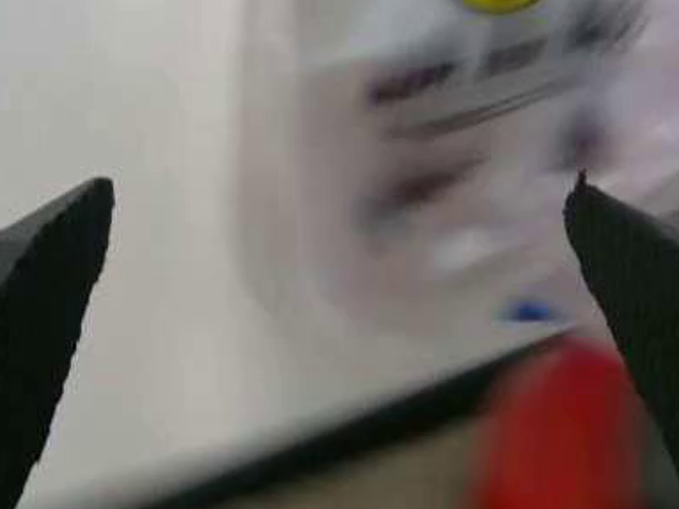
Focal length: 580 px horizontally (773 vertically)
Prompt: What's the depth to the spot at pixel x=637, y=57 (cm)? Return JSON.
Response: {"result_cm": 41.6}

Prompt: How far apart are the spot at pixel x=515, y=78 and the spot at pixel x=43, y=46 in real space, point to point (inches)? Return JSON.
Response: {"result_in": 11.7}

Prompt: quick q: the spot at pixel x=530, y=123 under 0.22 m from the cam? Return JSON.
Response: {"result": false}

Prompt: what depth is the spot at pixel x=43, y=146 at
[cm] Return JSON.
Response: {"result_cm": 32.9}

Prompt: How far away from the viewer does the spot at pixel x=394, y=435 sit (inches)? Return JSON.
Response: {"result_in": 22.0}

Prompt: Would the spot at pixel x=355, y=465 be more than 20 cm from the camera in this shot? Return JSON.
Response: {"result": true}

